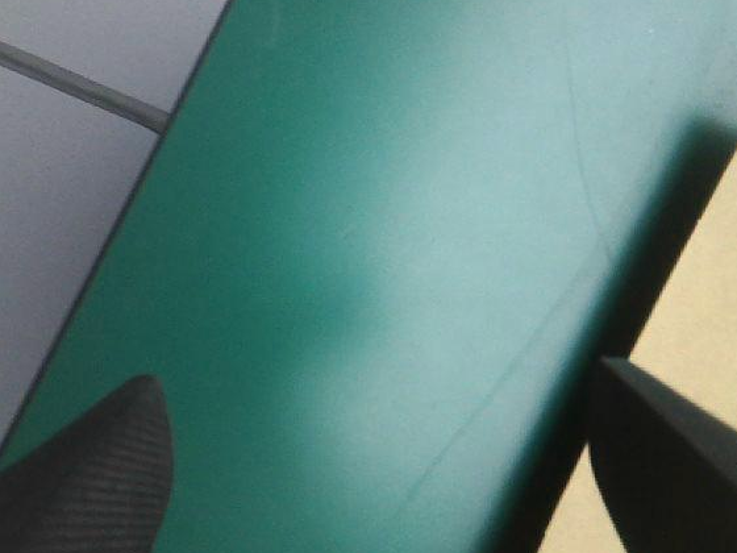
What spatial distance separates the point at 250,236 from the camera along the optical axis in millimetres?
257

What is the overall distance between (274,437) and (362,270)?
0.246ft

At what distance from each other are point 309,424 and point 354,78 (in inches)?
5.54

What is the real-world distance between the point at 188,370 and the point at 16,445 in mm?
68

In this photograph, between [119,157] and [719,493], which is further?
[119,157]

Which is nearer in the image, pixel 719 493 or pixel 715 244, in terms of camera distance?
pixel 719 493

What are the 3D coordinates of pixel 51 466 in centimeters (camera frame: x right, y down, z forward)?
(-4.1, 2.5, 8.7)

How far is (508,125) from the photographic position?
27.0cm

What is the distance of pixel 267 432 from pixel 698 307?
0.190 meters

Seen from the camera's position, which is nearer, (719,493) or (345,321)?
(719,493)

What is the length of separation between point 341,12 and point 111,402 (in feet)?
0.659

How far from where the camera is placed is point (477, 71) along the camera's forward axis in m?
0.267

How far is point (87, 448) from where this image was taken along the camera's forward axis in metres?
0.092

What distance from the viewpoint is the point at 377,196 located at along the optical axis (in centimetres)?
26.4

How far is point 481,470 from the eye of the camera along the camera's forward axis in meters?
0.275

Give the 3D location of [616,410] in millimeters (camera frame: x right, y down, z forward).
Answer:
(40, 22, 107)

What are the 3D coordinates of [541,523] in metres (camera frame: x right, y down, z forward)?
(0.073, 0.104, 0.281)

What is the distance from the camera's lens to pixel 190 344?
0.256 metres

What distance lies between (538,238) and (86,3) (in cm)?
20.1

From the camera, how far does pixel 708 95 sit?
281mm

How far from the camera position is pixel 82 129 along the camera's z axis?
0.247 metres
